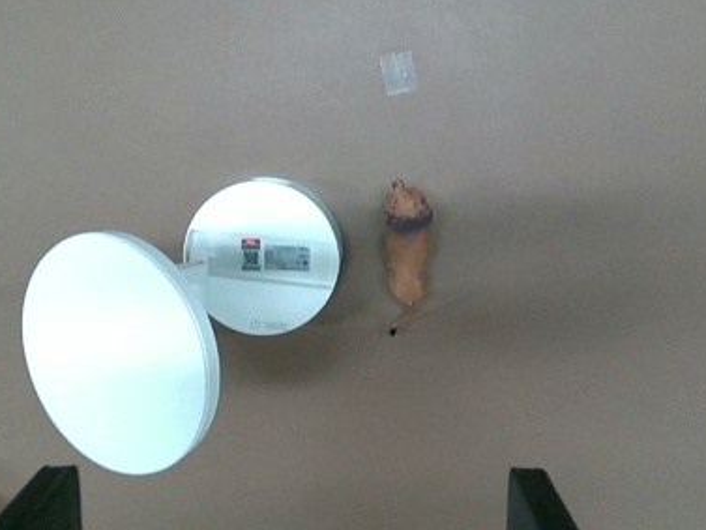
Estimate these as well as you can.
Find the lion statue. Give the pixel, then the depth in mm. Answer: (411, 265), 513 mm
Give an estimate of the distance between the point at (182, 485) and the point at (55, 289). Answer in a sentence. Answer: It comes to 326 mm.
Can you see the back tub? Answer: No
